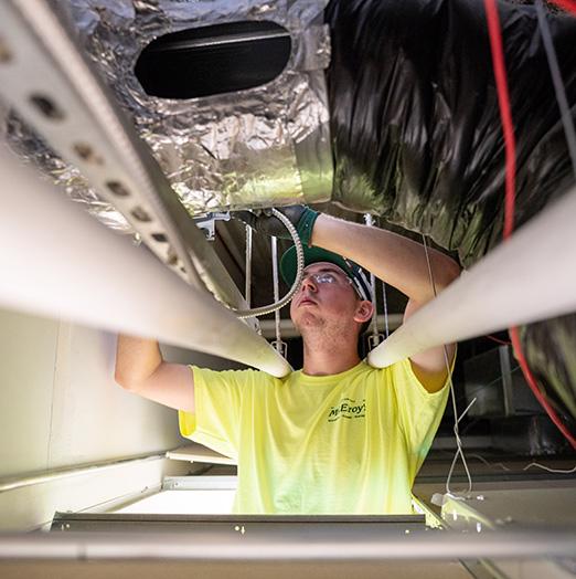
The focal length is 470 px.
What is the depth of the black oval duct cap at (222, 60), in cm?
65.5
